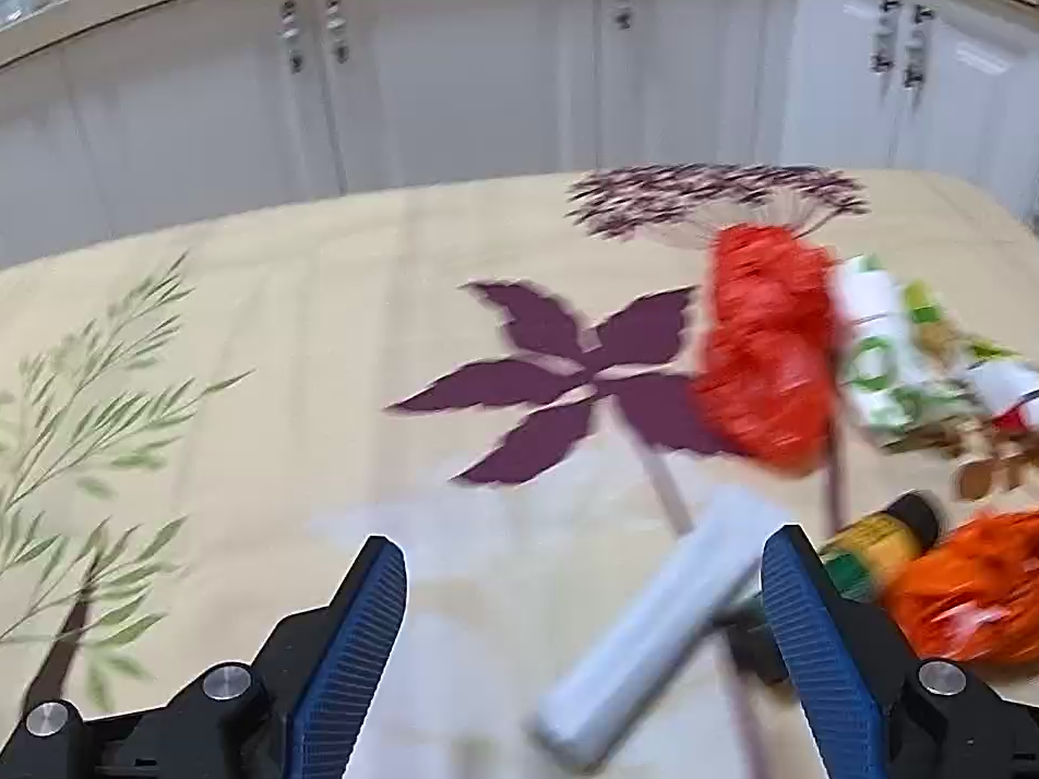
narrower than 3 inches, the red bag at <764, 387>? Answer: Yes
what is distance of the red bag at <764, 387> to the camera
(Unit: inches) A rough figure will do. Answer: 8 inches
